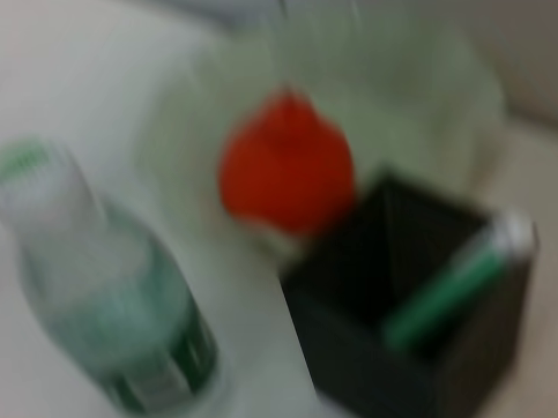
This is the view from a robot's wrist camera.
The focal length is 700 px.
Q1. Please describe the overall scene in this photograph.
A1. The photograph is blurred and shows several objects on a pale surface. A translucent bottle with a green label stands on the left, and an open black container holding a green and white stick-like item is on the right. Behind them, a rounded red-orange object rests in a pale, wavy-edged dish.

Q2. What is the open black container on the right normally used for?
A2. It is normally used for holding small items, such as pens and other stationery.

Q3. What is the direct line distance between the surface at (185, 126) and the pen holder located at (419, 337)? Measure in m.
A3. 0.219

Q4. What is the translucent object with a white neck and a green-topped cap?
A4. A bottle

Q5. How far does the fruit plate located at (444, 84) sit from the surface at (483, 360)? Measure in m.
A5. 0.196

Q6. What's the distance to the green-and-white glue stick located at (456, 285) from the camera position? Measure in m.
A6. 0.271

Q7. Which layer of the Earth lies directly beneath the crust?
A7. The mantle

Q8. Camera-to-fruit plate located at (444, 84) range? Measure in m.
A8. 0.422

